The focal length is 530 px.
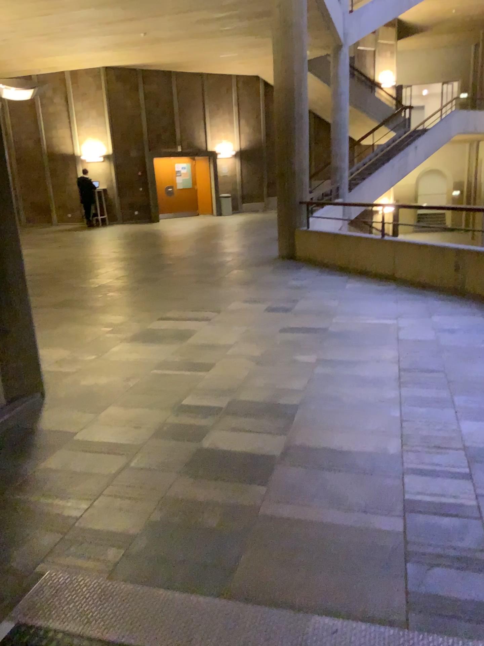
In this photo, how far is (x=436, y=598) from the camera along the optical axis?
5.92 feet

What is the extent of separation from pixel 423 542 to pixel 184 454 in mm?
1255

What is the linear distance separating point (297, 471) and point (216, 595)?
2.82 feet

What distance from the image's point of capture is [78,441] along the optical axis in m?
3.00

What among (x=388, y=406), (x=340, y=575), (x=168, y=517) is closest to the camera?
(x=340, y=575)

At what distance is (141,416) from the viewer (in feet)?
10.8

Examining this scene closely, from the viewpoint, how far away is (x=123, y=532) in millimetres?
2203

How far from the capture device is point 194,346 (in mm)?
4590

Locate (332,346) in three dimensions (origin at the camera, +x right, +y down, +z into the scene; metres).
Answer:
(0.76, 0.25, 4.41)

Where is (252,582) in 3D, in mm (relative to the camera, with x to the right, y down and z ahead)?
(40, 953, 1908)

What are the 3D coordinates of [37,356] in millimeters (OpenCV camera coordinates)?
(-1711, 336, 4500)

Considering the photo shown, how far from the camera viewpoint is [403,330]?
4.68 meters

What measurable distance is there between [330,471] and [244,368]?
1524mm

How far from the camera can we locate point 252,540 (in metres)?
2.13

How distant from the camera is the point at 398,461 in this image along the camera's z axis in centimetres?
266

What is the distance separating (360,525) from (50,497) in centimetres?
140

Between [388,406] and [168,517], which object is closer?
[168,517]

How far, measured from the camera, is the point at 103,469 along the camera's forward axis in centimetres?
269

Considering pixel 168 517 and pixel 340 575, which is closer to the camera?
pixel 340 575

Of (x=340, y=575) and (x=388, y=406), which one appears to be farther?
(x=388, y=406)

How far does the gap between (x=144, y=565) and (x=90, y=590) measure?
208 millimetres

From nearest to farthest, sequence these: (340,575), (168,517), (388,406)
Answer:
(340,575) → (168,517) → (388,406)

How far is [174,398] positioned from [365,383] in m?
1.30
